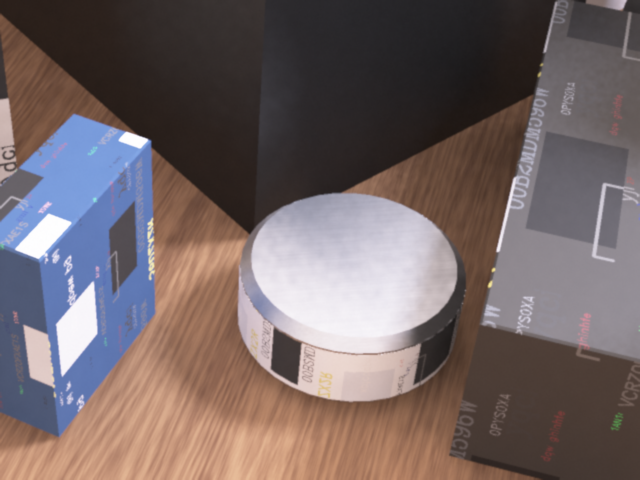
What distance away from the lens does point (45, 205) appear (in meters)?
0.397

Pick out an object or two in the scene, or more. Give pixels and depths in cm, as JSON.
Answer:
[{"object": "can", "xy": [350, 297], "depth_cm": 45.0}]

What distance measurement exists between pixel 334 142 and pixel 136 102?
3.75 inches

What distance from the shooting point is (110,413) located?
44.8cm

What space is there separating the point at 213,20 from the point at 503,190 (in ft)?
0.521

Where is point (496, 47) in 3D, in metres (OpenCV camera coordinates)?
(0.080, -0.087, 0.563)

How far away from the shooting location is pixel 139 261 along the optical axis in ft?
1.482

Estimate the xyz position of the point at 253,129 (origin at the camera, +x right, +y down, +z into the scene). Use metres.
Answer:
(-0.026, -0.043, 0.485)

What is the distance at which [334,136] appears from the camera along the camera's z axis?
0.518 meters

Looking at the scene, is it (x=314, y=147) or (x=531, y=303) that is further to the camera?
(x=314, y=147)

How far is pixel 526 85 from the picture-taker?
0.601 m

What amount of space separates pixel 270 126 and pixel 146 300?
0.083 m

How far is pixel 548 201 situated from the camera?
0.443 metres

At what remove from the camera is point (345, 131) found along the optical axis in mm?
521

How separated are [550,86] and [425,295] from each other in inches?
4.15

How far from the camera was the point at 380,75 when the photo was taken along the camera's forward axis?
51.5 cm

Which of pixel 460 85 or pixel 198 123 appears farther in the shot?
pixel 460 85

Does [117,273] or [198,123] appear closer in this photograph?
[117,273]
